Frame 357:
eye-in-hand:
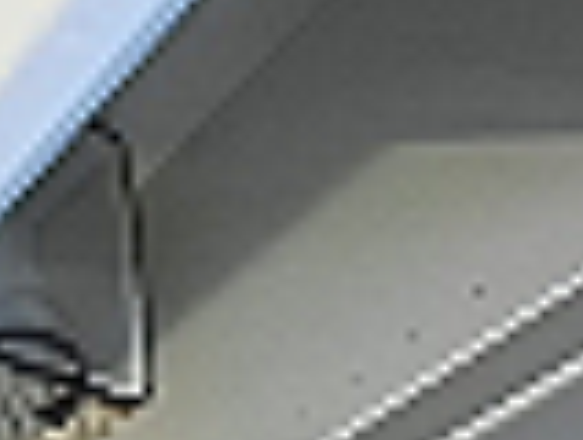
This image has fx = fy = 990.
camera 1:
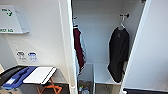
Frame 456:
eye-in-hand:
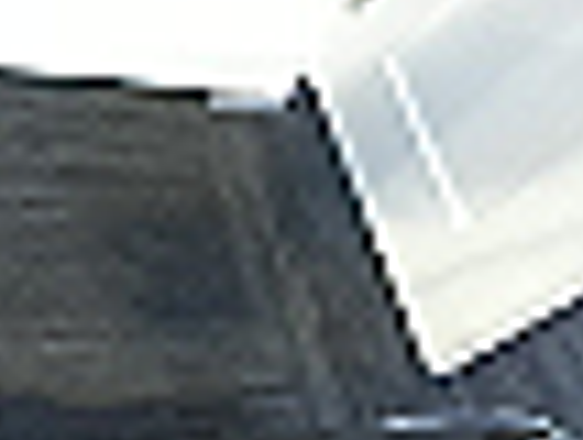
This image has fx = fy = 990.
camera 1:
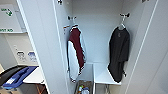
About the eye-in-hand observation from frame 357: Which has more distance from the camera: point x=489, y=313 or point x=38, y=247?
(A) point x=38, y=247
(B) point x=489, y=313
A
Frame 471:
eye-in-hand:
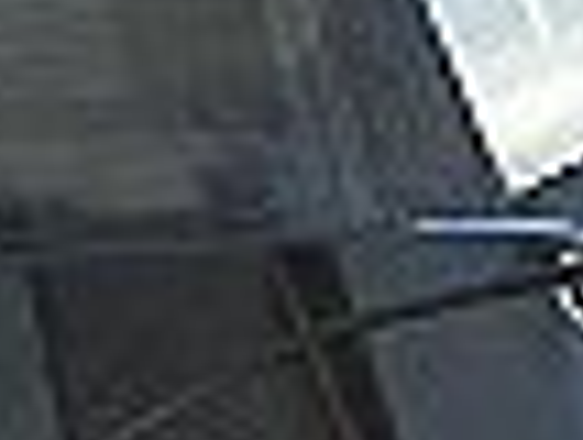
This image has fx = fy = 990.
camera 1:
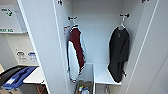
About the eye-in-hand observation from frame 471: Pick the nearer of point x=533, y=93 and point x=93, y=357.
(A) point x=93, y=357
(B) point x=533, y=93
A
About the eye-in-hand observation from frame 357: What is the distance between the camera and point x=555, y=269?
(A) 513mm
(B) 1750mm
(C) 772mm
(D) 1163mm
C
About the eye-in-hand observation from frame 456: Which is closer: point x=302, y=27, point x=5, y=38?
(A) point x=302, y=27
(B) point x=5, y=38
B
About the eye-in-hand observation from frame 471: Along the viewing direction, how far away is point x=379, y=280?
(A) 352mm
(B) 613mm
B
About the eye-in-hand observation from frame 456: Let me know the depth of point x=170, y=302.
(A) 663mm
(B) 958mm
B
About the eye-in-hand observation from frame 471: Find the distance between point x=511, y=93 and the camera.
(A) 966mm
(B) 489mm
A
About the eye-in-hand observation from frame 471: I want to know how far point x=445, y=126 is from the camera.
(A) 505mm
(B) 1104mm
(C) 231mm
B
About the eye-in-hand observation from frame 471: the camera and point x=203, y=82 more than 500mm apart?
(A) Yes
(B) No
A
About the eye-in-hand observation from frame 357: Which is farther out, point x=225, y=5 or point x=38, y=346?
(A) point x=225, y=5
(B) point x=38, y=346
A
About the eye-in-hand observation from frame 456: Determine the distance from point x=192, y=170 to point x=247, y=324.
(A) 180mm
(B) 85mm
A
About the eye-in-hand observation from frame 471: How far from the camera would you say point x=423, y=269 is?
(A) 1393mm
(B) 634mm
B
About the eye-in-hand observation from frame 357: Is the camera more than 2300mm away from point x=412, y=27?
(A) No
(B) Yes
A
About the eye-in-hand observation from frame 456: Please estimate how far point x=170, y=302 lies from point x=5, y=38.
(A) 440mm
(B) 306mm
B
